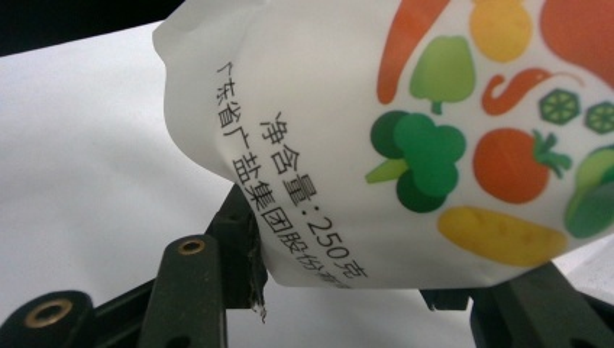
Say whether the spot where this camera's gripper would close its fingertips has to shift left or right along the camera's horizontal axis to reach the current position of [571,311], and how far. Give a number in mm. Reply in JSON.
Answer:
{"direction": "right", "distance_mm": 36}

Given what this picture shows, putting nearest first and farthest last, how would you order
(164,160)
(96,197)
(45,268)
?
1. (45,268)
2. (96,197)
3. (164,160)

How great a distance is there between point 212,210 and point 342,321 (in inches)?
3.30

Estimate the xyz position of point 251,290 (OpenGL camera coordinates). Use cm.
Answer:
(-1.4, -2.9, -7.7)

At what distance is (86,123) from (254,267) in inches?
7.81

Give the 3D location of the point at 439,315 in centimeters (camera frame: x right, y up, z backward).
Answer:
(5.6, -6.0, -13.3)

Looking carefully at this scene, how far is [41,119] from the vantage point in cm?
21.0

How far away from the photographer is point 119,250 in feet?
0.47

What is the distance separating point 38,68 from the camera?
259 mm

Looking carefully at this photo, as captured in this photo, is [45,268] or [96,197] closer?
[45,268]

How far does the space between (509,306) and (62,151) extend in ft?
0.75

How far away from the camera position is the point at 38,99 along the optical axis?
22.7 cm

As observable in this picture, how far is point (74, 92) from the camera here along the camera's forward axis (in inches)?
9.37

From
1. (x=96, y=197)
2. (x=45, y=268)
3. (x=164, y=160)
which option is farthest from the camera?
(x=164, y=160)

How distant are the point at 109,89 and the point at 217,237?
0.758 ft

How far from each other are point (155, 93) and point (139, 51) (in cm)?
8.8

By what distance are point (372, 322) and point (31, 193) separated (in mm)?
182

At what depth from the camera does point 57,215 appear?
0.506 ft

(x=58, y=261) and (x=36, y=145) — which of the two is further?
(x=36, y=145)

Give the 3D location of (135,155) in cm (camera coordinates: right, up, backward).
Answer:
(-10.4, 1.1, -19.1)

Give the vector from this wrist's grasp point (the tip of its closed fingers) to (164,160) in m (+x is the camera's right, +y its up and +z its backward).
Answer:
(-0.095, 0.015, -0.077)

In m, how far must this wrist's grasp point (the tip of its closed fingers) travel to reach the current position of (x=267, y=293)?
0.06

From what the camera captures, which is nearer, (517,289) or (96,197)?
(517,289)

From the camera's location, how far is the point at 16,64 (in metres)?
0.26

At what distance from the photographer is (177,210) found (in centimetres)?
16.2

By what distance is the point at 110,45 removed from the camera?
0.30 m

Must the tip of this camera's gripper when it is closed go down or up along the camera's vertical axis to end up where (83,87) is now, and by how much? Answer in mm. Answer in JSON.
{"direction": "up", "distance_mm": 74}
